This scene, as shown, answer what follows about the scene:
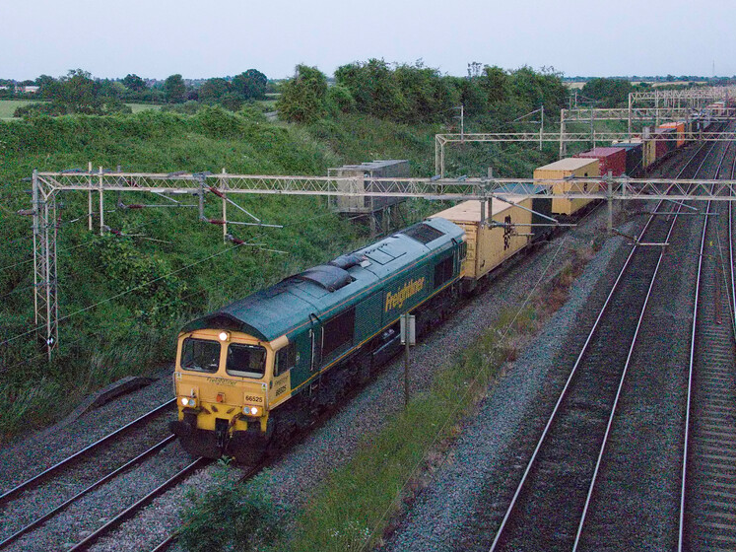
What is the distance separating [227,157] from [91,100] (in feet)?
35.9

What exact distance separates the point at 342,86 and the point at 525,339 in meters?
39.8

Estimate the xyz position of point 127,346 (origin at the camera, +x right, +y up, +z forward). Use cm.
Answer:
(-645, -189, 2101)

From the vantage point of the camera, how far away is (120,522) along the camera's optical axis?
12.3 metres

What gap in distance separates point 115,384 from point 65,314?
157 inches

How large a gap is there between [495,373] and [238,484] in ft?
29.8

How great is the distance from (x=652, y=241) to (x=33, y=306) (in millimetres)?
26403

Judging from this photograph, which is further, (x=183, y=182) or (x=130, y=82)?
(x=130, y=82)

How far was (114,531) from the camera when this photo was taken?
12064 mm

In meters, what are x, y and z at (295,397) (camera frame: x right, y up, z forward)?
(-1.39, -2.32, 14.88)

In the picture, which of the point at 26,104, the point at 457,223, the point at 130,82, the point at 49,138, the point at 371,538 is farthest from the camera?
the point at 130,82

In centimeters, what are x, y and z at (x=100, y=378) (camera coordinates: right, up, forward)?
(-658, -252, 1932)

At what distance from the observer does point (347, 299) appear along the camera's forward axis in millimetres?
16699

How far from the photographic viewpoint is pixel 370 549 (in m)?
11.4

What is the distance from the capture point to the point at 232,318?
13.8 metres

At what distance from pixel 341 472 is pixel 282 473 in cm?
109

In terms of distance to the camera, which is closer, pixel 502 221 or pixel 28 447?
pixel 28 447

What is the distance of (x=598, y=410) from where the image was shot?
1690 centimetres

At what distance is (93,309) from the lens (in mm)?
22158

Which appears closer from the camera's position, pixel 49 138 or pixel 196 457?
pixel 196 457

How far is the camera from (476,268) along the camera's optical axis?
25793 mm

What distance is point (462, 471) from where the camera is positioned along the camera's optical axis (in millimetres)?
13977

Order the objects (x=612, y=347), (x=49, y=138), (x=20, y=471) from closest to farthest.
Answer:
(x=20, y=471), (x=612, y=347), (x=49, y=138)
